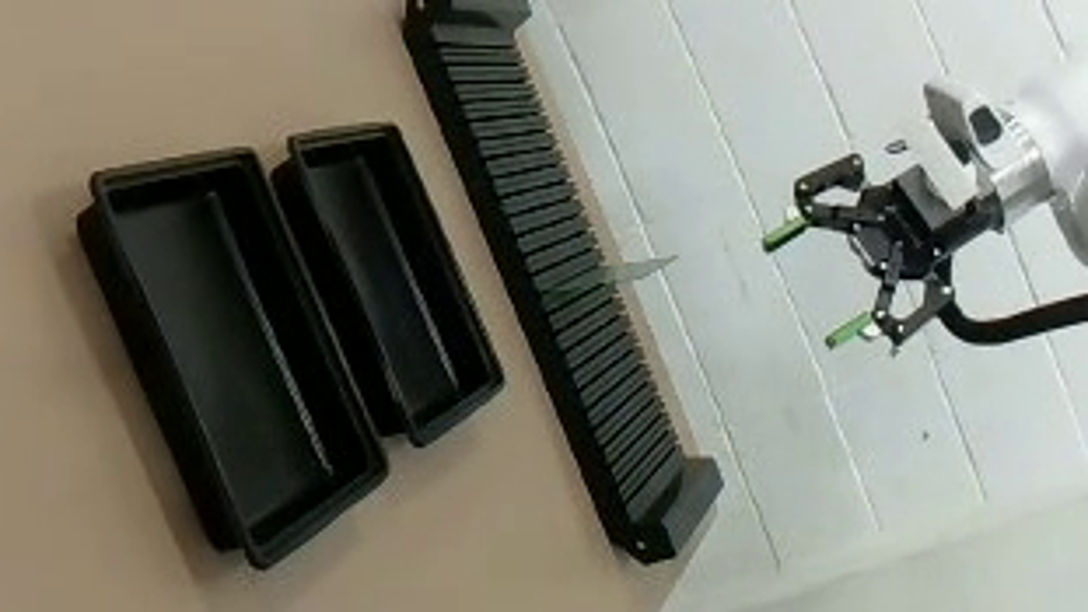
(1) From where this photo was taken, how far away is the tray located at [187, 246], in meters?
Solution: 0.620 m
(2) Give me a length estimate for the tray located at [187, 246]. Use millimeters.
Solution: 189 mm
